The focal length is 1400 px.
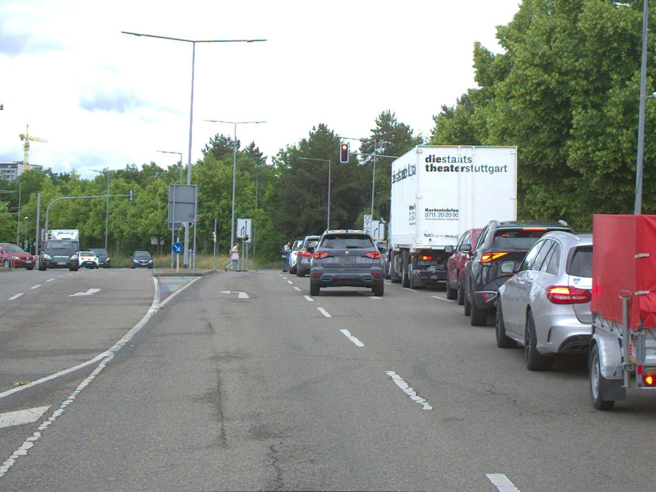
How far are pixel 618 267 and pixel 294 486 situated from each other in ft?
14.7

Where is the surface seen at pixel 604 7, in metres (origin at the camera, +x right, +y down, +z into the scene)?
(8.54, -7.32, 43.44)

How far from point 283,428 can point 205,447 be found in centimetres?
115

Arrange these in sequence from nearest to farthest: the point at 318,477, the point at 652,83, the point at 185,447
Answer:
the point at 318,477
the point at 185,447
the point at 652,83

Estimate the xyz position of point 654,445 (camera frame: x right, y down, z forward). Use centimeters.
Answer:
(227, 138, 984)

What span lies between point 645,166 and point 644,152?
0.44m

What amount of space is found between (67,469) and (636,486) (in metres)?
3.47

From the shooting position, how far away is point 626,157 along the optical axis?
42.8 m

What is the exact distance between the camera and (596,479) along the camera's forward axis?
28.0ft

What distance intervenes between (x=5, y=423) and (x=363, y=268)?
835 inches

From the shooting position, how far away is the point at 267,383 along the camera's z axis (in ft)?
43.5

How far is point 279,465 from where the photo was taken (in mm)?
8870

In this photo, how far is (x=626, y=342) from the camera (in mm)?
11252

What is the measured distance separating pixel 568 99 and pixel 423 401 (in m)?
33.5

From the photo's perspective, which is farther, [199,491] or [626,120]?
[626,120]

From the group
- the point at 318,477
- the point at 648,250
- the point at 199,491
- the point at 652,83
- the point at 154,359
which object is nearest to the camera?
the point at 199,491

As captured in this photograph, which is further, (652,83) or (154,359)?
(652,83)

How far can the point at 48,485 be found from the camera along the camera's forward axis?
816 cm

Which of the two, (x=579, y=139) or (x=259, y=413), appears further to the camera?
(x=579, y=139)

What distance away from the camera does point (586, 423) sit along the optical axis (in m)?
10.9

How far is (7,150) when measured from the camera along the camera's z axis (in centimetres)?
6518

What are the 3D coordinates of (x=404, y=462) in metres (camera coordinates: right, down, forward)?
(0.49, 1.38, 9.04)

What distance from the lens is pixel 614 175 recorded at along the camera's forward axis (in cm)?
4334
